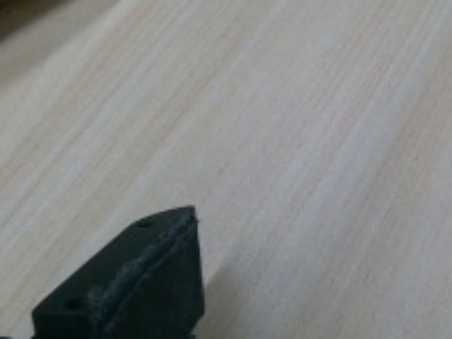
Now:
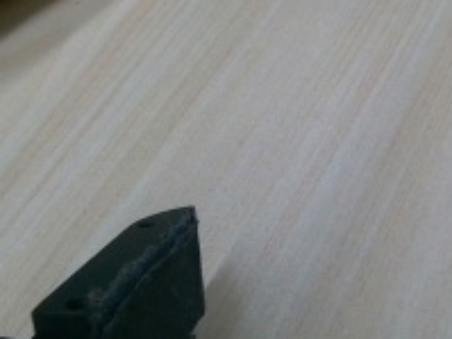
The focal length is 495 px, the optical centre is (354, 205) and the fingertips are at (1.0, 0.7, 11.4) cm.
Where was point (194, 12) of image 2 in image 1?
[180, 30]
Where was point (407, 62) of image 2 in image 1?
[398, 87]
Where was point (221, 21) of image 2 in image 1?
[208, 40]
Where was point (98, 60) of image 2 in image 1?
[79, 80]
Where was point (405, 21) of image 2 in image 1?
[397, 43]
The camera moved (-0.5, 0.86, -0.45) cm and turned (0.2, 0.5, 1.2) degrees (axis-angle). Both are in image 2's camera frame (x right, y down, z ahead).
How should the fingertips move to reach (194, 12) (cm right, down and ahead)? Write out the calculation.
Match in image 1: (180, 30)
Lens distortion: small
Without the rotation = (180, 30) rotated by (-0.2, -0.5, -1.2) degrees = (172, 35)
Shift in y = 35 − 12 = 23 px
Pixels from centre = 35 − 205 = -170 px
Depth = (focal length × move down − pixels from centre × move ahead) / shift = (495 × 0.86 − (-170) × (-0.45)) / 23 = (425.7 − 76.5) / 23 = 349.2 / 23 = 15.2 cm
Right of the camera = (x − centre x) × depth / focal length = (194 − 354) × 15.2 / 495 = -4.9 cm
Down from the camera = (y − centre y) × depth / focal length = (12 − 205) × 15.2 / 495 = -5.9 cm
Offset = (right, down, depth) − fingertips = (-4.9, -5.9, 15.2) − (1.0, 0.7, 11.4) = (-5.9, -6.6, 3.8) cm
Between the fingers? no
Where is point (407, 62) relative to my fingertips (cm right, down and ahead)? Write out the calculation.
Match in image 1: (398, 87)
Lens distortion: small
Without the rotation = (398, 87) rotated by (-0.2, -0.5, -1.2) degrees = (391, 88)
Shift in y = 88 − 62 = 26 px
Pixels from centre = 88 − 205 = -117 px
Depth = (focal length × move down − pixels from centre × move ahead) / shift = (495 × 0.86 − (-117) × (-0.45)) / 26 = (425.7 − 52.65) / 26 = 373.05 / 26 = 14.3 cm
Right of the camera = (x − centre x) × depth / focal length = (407 − 354) × 14.3 / 495 = 1.5 cm
Down from the camera = (y − centre y) × depth / focal length = (62 − 205) × 14.3 / 495 = -4.1 cm
Offset = (right, down, depth) − fingertips = (1.5, -4.1, 14.3) − (1.0, 0.7, 11.4) = (0.5, -4.8, 2.9) cm
Between the fingers? no
